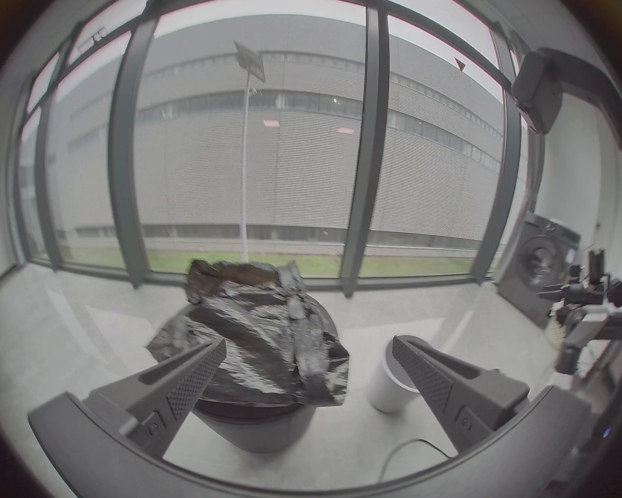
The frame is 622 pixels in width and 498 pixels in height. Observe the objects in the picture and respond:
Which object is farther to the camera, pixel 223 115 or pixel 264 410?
pixel 223 115

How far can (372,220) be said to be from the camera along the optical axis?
1061 mm

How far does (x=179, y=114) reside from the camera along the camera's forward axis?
666 mm

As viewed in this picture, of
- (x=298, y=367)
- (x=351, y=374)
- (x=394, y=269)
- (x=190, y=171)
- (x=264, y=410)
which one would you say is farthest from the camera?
(x=394, y=269)

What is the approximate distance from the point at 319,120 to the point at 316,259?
0.819 metres

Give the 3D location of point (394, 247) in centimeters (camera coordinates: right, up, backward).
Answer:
(58.7, 1.3, -117.7)

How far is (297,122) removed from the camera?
788mm

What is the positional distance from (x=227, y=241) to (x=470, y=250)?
204.7 cm

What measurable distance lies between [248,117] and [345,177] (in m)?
0.613

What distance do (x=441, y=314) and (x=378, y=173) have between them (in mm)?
979

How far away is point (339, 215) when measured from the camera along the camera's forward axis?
1.041 metres

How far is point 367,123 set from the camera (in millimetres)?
779

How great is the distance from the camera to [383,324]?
902 mm

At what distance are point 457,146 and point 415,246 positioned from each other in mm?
795

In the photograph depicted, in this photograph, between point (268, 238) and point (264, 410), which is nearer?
point (264, 410)

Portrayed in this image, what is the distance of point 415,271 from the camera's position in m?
1.323

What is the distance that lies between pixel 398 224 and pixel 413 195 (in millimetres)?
211

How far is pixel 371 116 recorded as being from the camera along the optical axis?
74.0cm

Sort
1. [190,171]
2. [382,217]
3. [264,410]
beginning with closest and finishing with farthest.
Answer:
1. [264,410]
2. [190,171]
3. [382,217]

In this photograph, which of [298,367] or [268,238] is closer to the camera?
[298,367]

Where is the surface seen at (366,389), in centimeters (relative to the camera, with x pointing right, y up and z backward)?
(22.2, -55.2, -56.5)

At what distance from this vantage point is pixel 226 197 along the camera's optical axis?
2.959 feet

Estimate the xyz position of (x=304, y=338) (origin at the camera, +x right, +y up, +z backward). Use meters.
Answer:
(-0.011, -0.151, -0.279)
